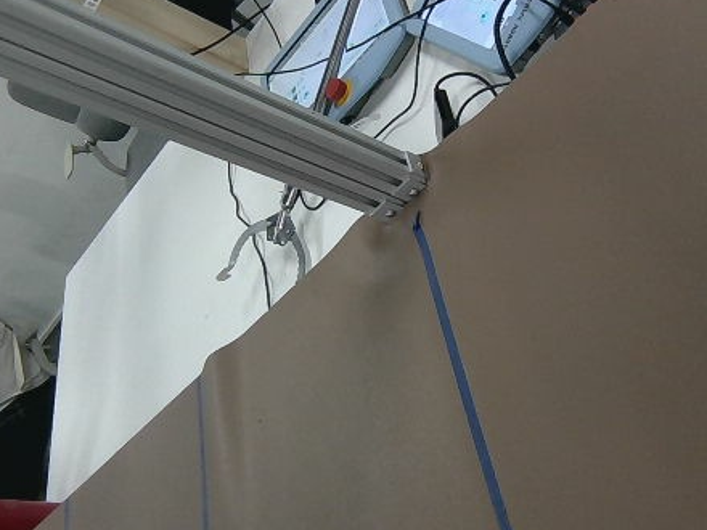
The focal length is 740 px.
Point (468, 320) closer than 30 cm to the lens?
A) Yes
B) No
B)
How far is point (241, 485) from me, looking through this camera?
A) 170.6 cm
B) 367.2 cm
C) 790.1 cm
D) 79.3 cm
D)
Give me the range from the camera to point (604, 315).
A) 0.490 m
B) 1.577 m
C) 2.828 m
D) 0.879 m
A)
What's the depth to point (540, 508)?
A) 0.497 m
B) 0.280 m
A)
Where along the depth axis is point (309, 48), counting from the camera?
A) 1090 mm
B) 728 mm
A)
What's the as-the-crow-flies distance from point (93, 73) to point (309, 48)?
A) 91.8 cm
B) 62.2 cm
B)
